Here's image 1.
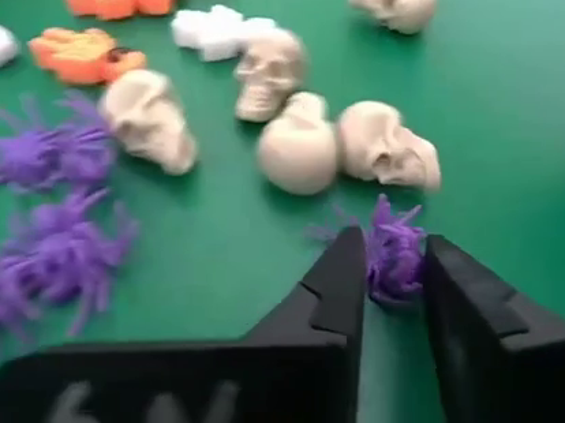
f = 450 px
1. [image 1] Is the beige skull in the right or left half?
Right
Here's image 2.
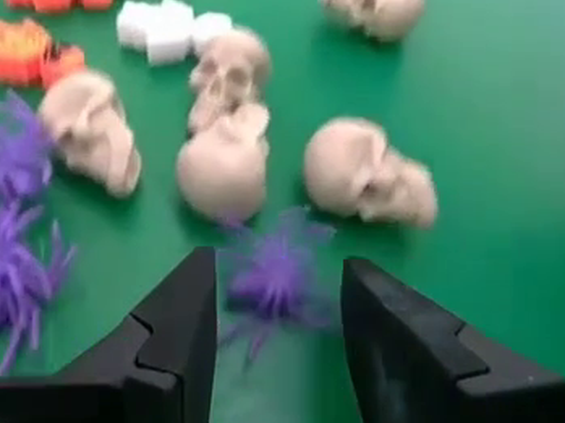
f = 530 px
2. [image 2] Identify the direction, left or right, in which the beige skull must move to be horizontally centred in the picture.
Right
